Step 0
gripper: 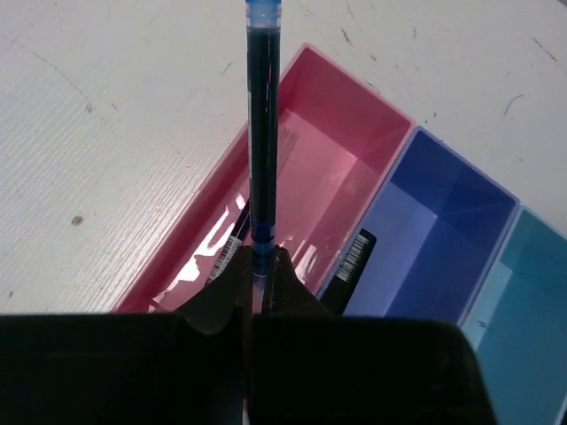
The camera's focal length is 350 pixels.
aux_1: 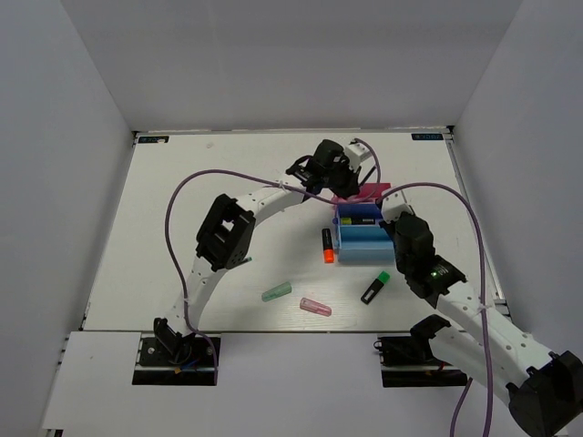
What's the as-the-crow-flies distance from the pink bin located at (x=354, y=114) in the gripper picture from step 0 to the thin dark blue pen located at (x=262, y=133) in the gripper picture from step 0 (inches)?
Approx. 4.9 inches
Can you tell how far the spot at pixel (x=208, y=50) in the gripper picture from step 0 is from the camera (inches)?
Approx. 9.7 inches
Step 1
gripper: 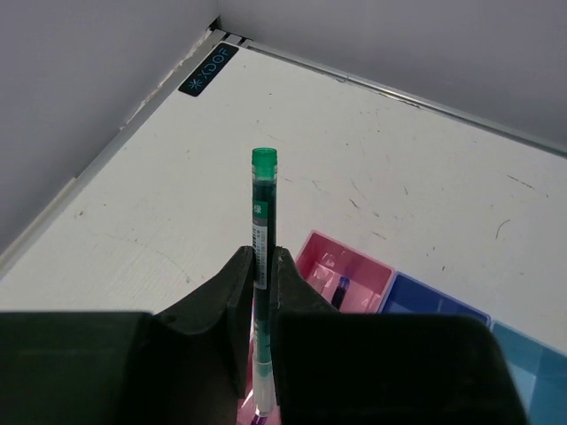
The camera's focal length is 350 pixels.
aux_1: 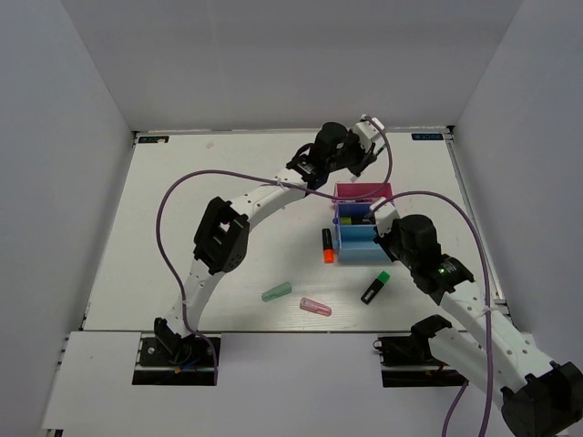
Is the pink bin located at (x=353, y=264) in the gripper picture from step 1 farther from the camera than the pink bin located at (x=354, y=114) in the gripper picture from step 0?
Yes
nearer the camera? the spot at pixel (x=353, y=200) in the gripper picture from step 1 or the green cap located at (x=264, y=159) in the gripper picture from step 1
The green cap located at (x=264, y=159) in the gripper picture from step 1
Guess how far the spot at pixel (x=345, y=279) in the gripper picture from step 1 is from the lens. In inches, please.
Approx. 13.3 inches
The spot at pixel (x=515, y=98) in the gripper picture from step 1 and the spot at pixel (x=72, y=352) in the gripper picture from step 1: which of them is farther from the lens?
The spot at pixel (x=515, y=98) in the gripper picture from step 1
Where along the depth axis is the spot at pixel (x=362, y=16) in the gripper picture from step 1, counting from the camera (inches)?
Approx. 17.3 inches
